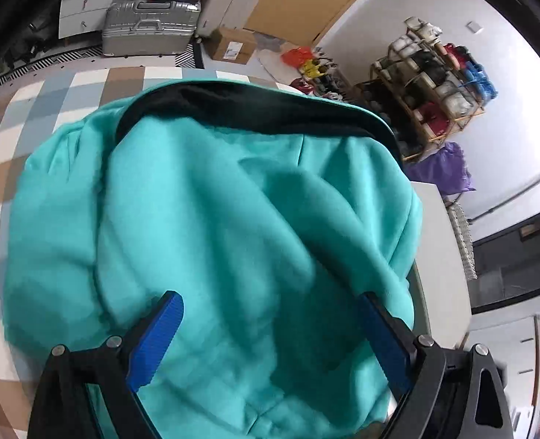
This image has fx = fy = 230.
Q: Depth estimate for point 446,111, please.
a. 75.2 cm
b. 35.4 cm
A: a. 75.2 cm
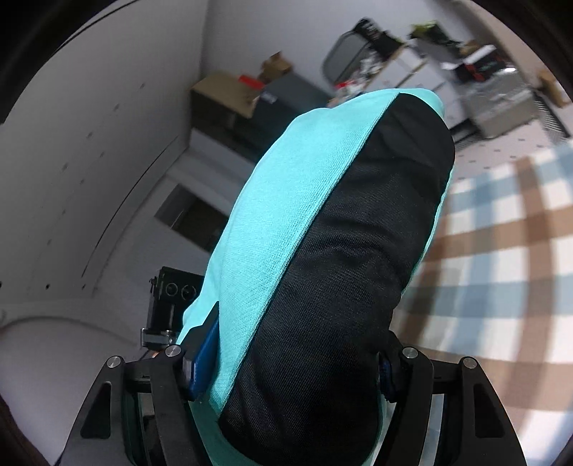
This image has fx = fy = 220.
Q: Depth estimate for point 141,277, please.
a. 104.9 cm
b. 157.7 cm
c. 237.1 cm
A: c. 237.1 cm
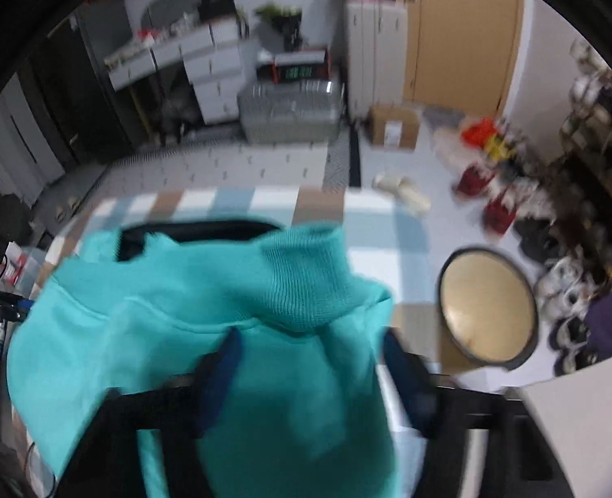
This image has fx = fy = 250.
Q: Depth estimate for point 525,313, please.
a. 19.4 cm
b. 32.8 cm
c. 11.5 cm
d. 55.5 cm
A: b. 32.8 cm
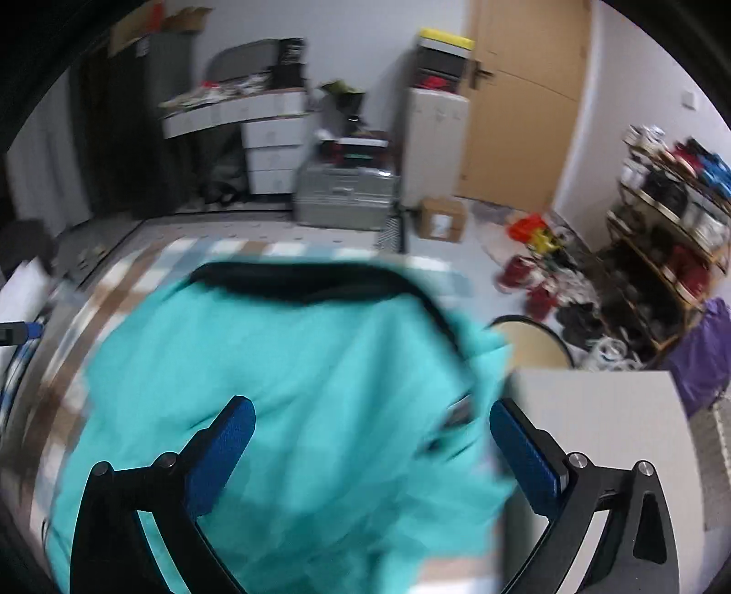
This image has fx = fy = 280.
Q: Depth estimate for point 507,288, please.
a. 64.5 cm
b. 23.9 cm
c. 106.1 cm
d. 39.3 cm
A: c. 106.1 cm
